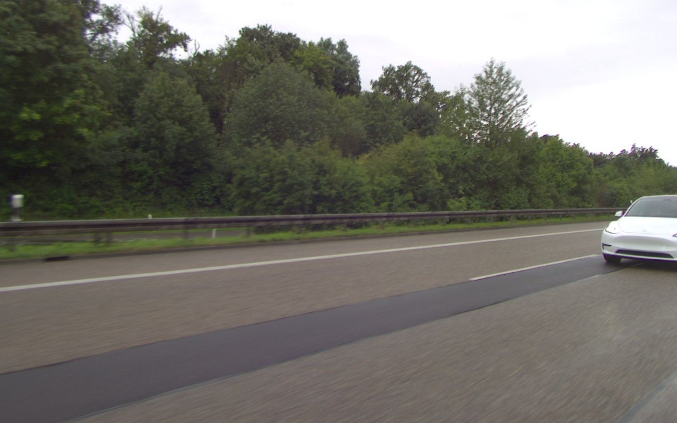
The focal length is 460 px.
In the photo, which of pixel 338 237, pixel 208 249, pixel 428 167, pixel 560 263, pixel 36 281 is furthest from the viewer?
pixel 428 167

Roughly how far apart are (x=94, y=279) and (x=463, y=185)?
66.6 feet

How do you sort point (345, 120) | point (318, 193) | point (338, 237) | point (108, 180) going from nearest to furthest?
point (338, 237)
point (318, 193)
point (108, 180)
point (345, 120)

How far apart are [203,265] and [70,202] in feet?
71.6

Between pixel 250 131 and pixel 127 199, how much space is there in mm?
13621

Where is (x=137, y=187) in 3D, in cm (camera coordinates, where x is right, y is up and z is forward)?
(-1320, 153, 2985)

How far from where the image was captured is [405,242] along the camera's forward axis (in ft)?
48.2

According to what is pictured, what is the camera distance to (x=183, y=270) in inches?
351

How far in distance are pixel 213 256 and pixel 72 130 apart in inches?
742

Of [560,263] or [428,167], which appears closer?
[560,263]

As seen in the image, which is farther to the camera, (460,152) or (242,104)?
(242,104)

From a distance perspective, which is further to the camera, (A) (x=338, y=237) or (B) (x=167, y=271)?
(A) (x=338, y=237)

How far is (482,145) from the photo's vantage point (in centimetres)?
2890

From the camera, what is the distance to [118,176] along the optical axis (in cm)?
3246

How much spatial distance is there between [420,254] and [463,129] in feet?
70.4

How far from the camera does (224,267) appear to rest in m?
9.33

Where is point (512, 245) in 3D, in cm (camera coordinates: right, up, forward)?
(530, -98, 1421)

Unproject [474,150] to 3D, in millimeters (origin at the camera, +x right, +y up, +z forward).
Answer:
(8018, 3511, 27287)

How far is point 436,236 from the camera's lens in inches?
666

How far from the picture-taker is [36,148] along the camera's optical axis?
25553 millimetres

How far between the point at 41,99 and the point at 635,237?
95.1 feet

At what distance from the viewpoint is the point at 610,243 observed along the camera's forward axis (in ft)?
35.9

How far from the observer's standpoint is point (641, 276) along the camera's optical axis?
893 centimetres
